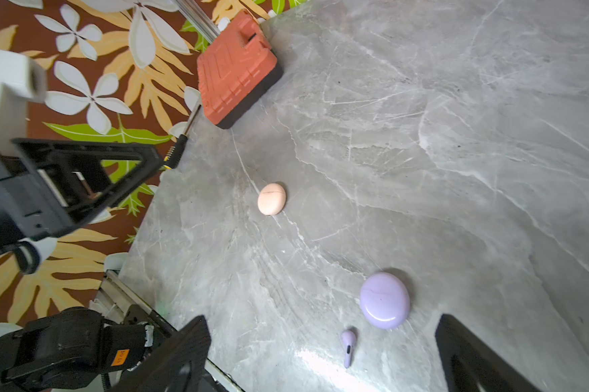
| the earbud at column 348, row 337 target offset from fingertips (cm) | 3.0 right, 13.7 down, 9.0 forward |
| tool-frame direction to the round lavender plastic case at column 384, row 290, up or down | down |
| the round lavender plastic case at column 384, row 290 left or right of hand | right |
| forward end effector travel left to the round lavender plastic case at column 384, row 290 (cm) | 10.1 |
